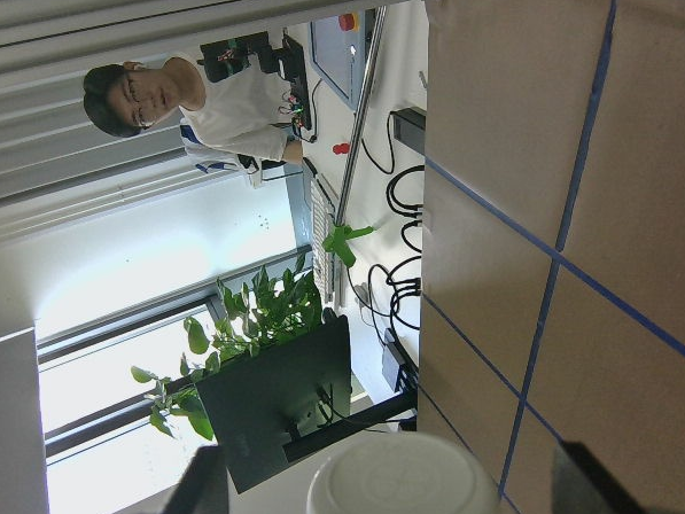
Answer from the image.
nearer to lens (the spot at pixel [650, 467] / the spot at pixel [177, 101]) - The spot at pixel [650, 467]
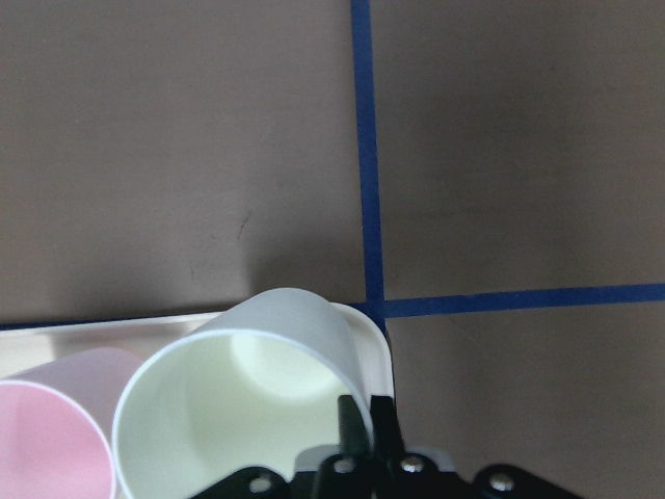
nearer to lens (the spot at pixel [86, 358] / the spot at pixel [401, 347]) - The spot at pixel [86, 358]
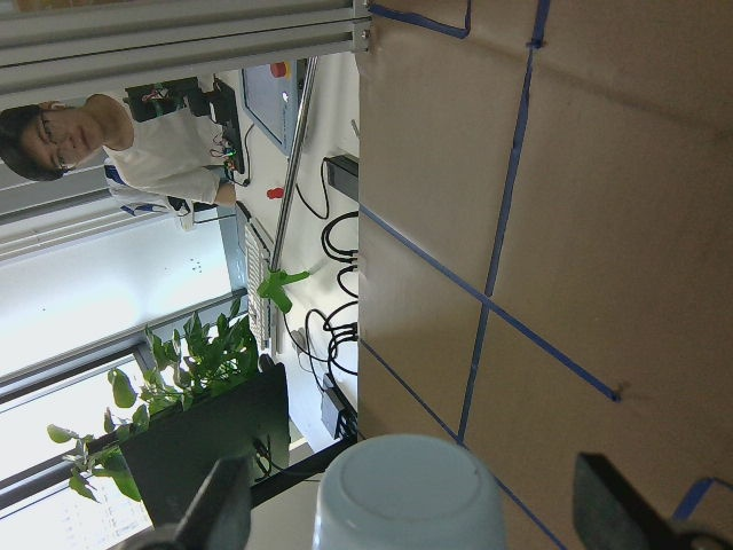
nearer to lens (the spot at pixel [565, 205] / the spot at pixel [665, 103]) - The spot at pixel [665, 103]
